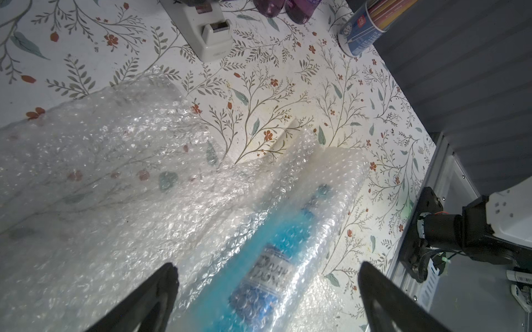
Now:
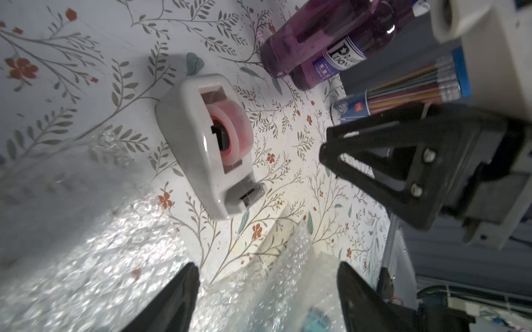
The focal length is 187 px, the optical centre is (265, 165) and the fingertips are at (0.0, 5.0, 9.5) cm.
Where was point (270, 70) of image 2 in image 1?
[263, 10]
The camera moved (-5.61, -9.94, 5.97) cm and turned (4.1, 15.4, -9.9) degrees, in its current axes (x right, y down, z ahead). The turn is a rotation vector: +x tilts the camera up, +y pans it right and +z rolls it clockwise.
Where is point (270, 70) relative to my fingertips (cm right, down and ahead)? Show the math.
Same point in image 1: (263, 10)
Lens distortion: small, but non-square pixels can throw off triangulation
Estimated depth: about 26.7 cm
Right of the camera: about 0.7 cm
Down from the camera: about -12.8 cm
From the fingertips = (right, down, depth) - fingertips = (0.7, -12.8, 26.7) - (0.0, 5.0, 9.5) = (0.7, -17.8, 17.2) cm
Between the fingers? no
